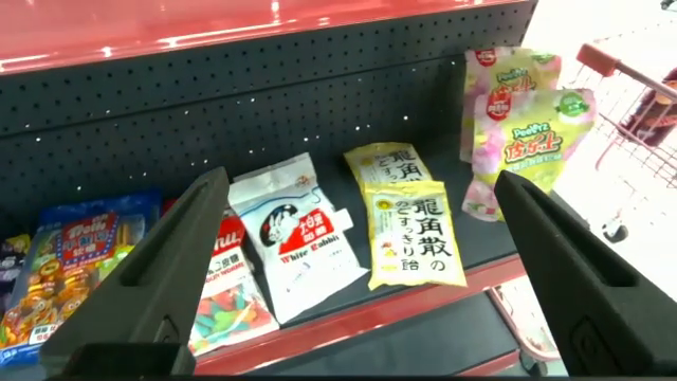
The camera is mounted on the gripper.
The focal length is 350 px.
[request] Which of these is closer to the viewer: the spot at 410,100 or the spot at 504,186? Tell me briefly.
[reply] The spot at 504,186 is closer.
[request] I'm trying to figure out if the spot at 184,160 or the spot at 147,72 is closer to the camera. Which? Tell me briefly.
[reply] That would be the spot at 147,72.
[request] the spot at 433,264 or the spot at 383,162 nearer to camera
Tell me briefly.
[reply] I'd say the spot at 433,264.
